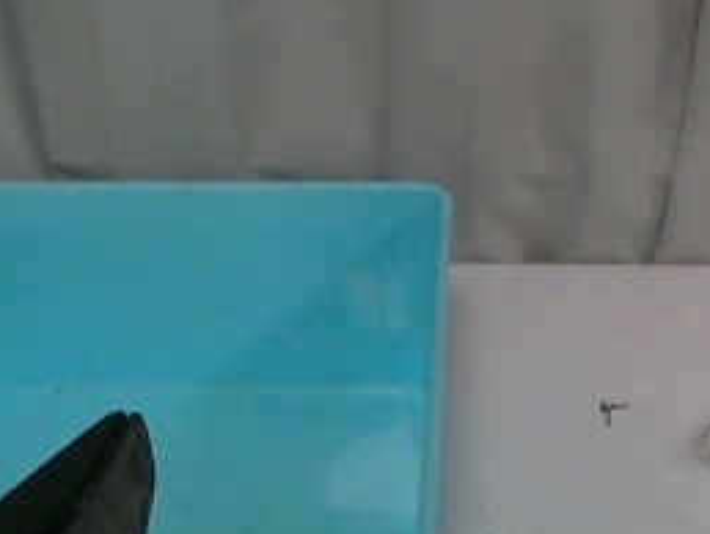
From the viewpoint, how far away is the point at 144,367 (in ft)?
1.637

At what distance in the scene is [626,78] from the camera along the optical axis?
481mm

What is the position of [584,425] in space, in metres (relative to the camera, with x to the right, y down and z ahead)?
(0.100, 0.068, 0.473)

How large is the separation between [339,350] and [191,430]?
0.070 metres

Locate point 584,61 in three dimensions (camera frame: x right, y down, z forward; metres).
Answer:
(0.102, -0.091, 0.477)

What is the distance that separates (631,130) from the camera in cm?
50.2

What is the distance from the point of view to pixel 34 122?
1.716 ft

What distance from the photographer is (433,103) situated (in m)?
0.496

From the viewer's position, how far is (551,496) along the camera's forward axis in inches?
17.38

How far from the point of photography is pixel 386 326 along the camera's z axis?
0.475 meters

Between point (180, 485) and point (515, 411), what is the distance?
0.144m

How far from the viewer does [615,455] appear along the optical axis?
0.458 m

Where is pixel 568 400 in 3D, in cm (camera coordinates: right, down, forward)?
(9.5, 5.9, 48.6)

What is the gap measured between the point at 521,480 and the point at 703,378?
107 millimetres

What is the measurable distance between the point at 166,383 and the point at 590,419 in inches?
7.37

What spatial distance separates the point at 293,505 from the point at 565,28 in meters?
0.228

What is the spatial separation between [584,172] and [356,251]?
135mm

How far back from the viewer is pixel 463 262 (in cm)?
57.4
